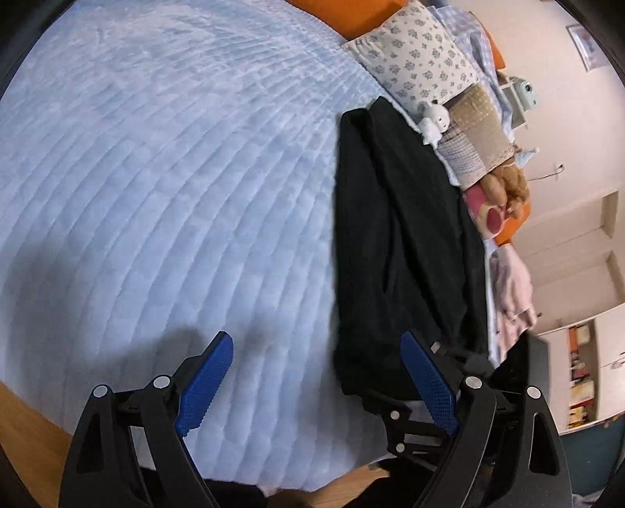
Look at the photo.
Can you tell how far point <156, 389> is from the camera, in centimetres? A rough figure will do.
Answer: 6 centimetres
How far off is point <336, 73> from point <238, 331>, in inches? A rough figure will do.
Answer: 21 inches
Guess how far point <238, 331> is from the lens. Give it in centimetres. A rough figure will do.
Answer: 15 centimetres
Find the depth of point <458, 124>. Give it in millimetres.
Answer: 685 millimetres
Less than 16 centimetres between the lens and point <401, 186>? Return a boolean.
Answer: False
